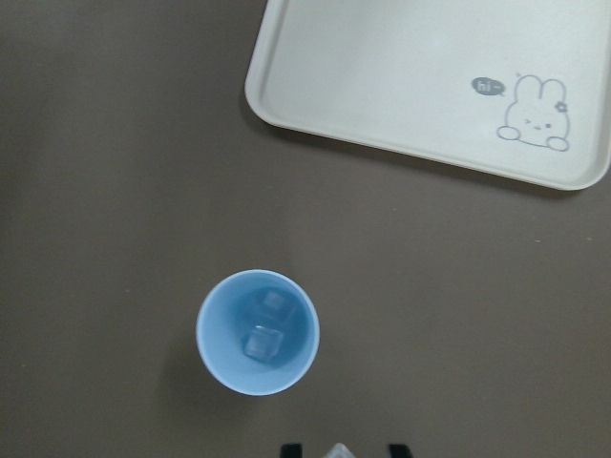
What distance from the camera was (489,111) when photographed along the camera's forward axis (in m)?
0.377

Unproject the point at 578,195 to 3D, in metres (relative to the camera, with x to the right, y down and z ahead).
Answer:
(0.224, -0.027, 0.364)

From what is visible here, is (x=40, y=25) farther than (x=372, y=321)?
Yes

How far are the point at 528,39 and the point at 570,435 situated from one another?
328 millimetres

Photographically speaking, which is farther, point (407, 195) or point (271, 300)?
point (407, 195)

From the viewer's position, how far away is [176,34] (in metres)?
0.401

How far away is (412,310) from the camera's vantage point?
35.5 cm

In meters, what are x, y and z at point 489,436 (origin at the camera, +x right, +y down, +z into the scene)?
(0.140, 0.160, 0.337)

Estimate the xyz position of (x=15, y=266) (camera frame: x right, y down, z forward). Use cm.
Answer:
(-24.6, 3.3, 37.2)

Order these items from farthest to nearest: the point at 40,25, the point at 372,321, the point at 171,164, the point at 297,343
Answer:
the point at 40,25, the point at 171,164, the point at 372,321, the point at 297,343

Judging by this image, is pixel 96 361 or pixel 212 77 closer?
pixel 96 361

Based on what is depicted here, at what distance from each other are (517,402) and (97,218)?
1.219 feet

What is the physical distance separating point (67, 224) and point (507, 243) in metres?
0.368

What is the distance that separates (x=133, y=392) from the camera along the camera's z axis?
13.85 inches

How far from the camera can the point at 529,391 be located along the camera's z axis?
0.342m

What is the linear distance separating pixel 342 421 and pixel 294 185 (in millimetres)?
193

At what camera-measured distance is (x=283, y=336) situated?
0.347 metres

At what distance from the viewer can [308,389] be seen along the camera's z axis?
0.348 m

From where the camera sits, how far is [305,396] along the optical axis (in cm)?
34.7

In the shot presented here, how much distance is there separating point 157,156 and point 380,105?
198 mm

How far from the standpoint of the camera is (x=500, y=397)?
342 mm

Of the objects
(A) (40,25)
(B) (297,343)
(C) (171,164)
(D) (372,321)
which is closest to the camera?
(B) (297,343)

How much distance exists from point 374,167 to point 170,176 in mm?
175
